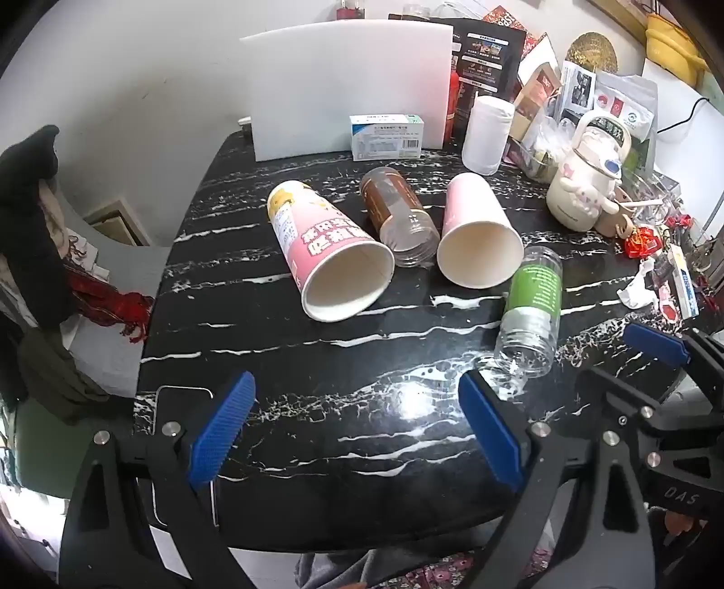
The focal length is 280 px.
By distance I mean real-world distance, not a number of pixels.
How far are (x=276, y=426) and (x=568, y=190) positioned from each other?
0.456 metres

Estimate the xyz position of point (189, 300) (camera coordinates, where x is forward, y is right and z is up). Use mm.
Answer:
(290, -201, -12)

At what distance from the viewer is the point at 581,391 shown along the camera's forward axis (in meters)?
0.211

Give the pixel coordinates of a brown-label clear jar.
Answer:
(398, 217)

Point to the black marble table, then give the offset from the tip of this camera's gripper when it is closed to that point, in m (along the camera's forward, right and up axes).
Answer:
(362, 453), offset (0.070, 0.004, -0.099)

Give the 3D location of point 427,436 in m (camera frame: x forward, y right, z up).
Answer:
(0.206, 0.059, -0.123)

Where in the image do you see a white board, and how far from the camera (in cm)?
[348,86], 37.4 cm

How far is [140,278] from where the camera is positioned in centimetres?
66.9

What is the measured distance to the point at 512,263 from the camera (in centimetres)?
24.9

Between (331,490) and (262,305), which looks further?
(262,305)

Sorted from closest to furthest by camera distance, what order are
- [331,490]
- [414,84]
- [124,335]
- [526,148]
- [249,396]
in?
[249,396], [331,490], [414,84], [526,148], [124,335]

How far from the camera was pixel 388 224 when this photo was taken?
280 millimetres

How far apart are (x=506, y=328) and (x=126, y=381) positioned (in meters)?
0.798

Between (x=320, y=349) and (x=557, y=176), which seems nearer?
(x=320, y=349)

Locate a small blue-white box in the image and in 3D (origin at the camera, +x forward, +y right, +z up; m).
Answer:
(387, 135), at (0.408, 0.050, 0.255)

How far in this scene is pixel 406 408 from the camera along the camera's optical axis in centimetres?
22.2

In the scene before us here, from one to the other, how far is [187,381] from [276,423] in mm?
107

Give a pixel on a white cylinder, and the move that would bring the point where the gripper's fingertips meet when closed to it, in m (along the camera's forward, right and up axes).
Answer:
(487, 134), offset (0.236, 0.212, 0.289)

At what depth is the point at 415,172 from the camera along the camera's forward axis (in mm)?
422

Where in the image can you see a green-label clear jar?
[532, 308]

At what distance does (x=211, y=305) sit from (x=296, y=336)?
0.368 ft

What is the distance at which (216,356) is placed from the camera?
0.819ft

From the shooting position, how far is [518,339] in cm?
20.1
